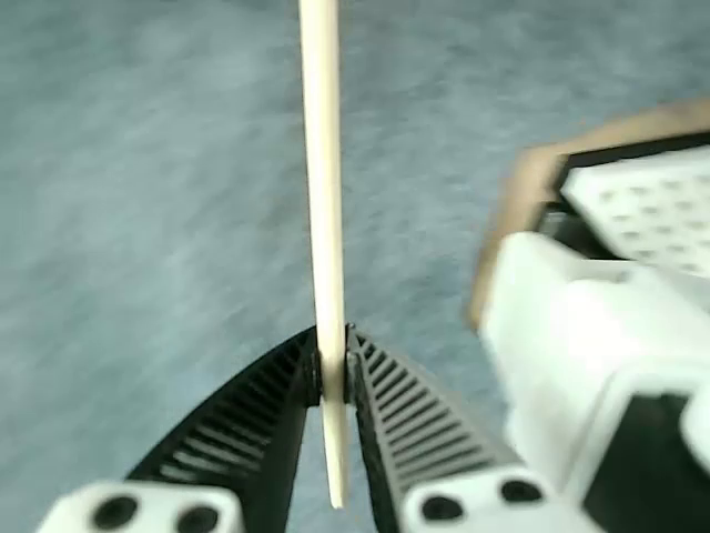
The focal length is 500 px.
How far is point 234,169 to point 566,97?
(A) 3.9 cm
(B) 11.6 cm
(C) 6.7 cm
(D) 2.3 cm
(B) 11.6 cm
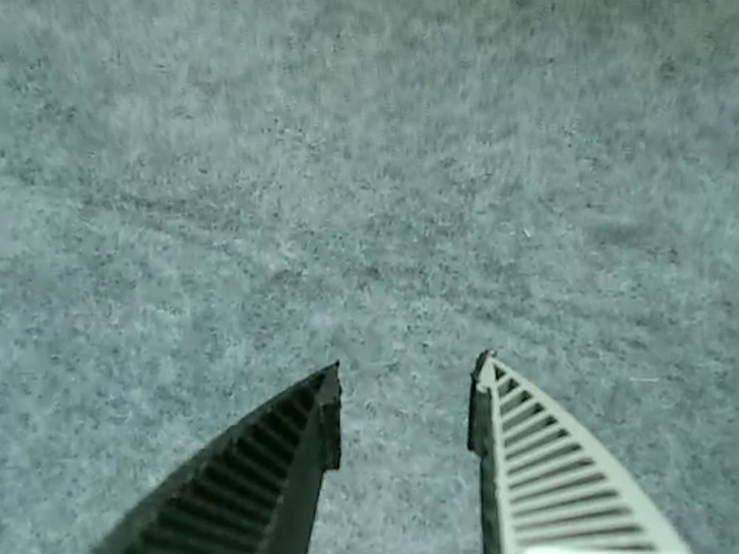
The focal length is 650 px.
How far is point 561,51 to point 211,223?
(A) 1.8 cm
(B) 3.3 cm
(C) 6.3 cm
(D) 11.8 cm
(D) 11.8 cm
